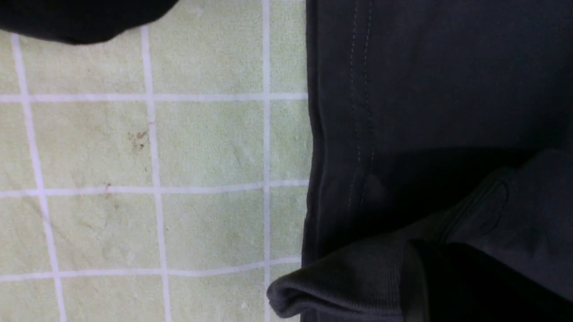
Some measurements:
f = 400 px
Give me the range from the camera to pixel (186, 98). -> Roughly 6.5 inches.
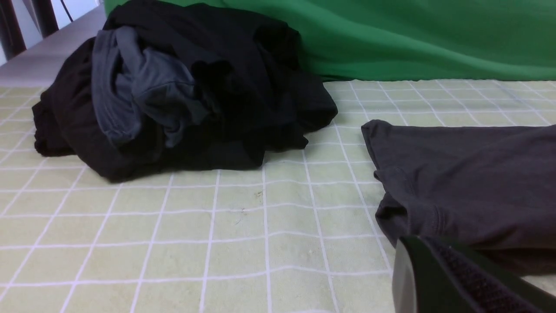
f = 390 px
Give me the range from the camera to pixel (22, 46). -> Roughly 33.5 inches.
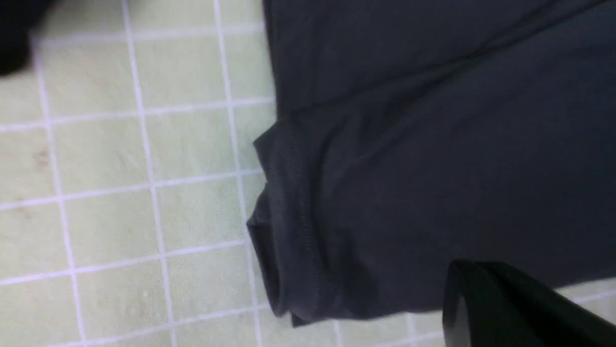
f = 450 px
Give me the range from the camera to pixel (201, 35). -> Roughly 10.0 inches.
